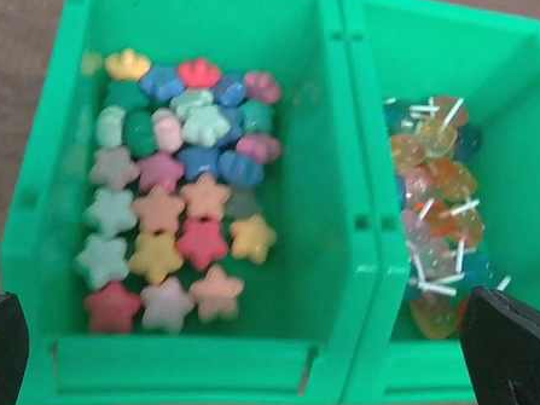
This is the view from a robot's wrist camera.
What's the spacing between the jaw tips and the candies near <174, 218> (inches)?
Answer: approx. 5.1 inches
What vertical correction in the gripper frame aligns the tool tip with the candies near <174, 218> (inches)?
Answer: 2.0 inches down
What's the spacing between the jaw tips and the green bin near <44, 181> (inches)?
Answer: approx. 3.5 inches
